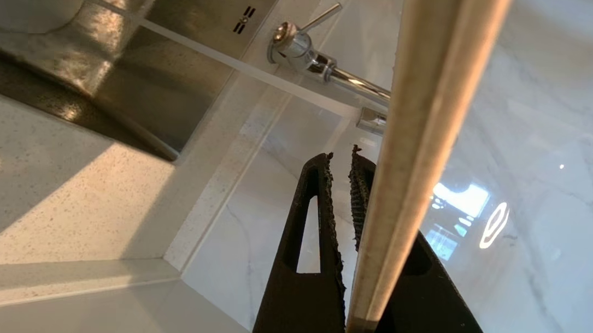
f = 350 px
Prompt: How far away from the viewer does the spot at pixel (93, 156) sit?
A) 395 millimeters B) 227 millimeters
Response: A) 395 millimeters

Prompt: Given the spot at pixel (468, 171) and the spot at pixel (84, 125), return the one farther from the camera.
A) the spot at pixel (468, 171) B) the spot at pixel (84, 125)
Response: A) the spot at pixel (468, 171)

Prompt: How far is the spot at pixel (475, 155) away from the spot at pixel (93, 156)?
A) 534 millimeters B) 259 millimeters
Response: A) 534 millimeters

Prompt: What's the straight distance from the spot at pixel (585, 108) over to the spot at pixel (468, 171)?
A) 202 millimeters B) 689 millimeters C) 1273 millimeters D) 373 millimeters
Response: A) 202 millimeters

Prompt: How far back from the lens is the spot at pixel (527, 123)?
A) 543 millimeters B) 767 millimeters
Response: A) 543 millimeters

Prompt: Please tell me the depth of the spot at pixel (569, 198) as seen from the camera.
A) 712 millimeters B) 1413 millimeters C) 1003 millimeters D) 505 millimeters
Response: D) 505 millimeters

